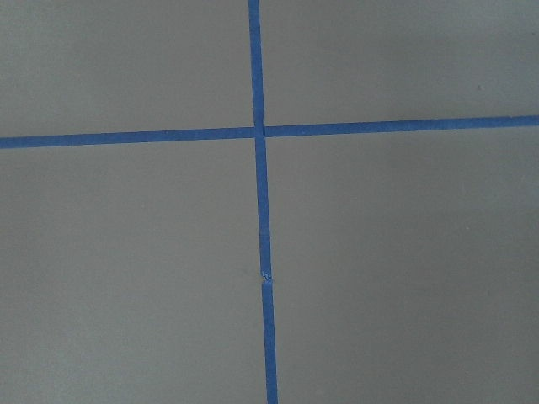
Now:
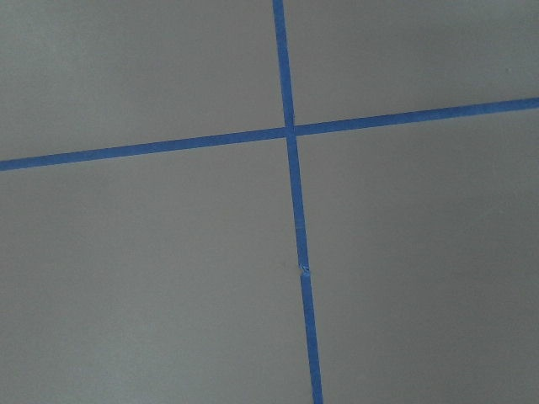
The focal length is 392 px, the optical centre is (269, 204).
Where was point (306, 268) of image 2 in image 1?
[268, 276]
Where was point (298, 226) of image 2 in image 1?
[262, 232]
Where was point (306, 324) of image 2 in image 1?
[265, 335]
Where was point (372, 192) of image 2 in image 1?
[340, 200]
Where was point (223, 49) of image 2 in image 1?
[193, 39]
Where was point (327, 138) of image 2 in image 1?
[297, 142]
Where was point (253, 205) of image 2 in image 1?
[215, 207]
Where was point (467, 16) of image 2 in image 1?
[444, 29]
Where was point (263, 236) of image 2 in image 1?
[224, 241]
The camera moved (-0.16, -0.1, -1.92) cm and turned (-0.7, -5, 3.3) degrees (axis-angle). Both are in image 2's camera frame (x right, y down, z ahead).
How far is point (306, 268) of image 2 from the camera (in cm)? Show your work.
Same point in image 1: (268, 276)
Lens distortion: small
With the camera's turn undone = (268, 276) rotated by (0.7, 5, -3.3) degrees = (306, 270)
Shift in y = 270 − 268 = 2 px, too small to triangulate
Estimated depth ≈ 38.3 cm
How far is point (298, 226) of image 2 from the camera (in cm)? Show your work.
Same point in image 1: (262, 232)
Lens distortion: small
With the camera's turn undone = (262, 232) rotated by (0.7, 5, -3.3) degrees = (298, 227)
Shift in y = 227 − 226 = 1 px, too small to triangulate
Estimated depth ≈ 38.2 cm
